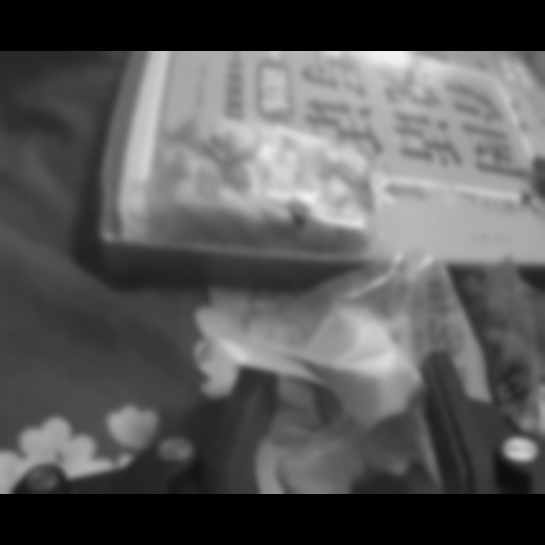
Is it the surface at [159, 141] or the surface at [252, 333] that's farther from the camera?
the surface at [159, 141]
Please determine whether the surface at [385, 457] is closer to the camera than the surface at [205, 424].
no
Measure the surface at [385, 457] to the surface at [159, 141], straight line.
16.6 cm
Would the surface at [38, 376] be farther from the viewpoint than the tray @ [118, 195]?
no
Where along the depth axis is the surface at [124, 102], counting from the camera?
17.8 cm
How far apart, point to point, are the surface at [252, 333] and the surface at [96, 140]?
11.4 cm
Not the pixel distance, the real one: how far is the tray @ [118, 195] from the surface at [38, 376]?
7.2 cm
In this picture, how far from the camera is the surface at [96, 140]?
19.7 cm
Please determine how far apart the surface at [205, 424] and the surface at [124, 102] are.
14.3 cm
